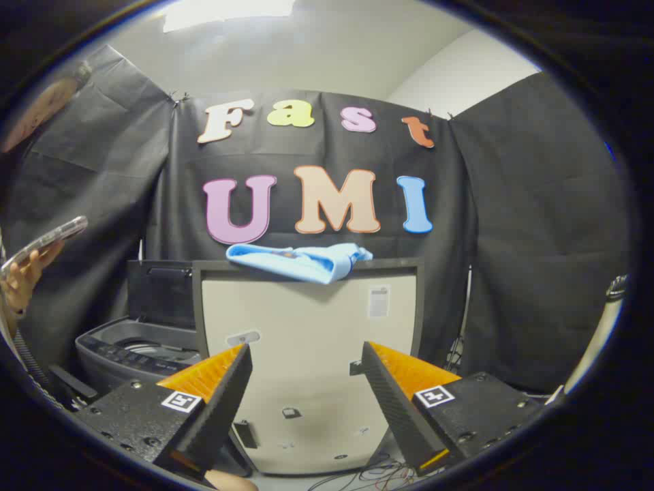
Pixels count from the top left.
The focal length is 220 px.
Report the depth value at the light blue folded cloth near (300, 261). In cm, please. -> Somewhere near 31.1 centimetres.
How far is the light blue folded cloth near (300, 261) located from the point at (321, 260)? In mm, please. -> 31 millimetres or so.
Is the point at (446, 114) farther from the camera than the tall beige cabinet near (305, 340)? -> Yes
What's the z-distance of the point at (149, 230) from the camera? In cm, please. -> Looks like 69.2 centimetres.
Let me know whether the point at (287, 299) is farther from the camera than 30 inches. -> No
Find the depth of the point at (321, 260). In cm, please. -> Looks like 31.3 centimetres.
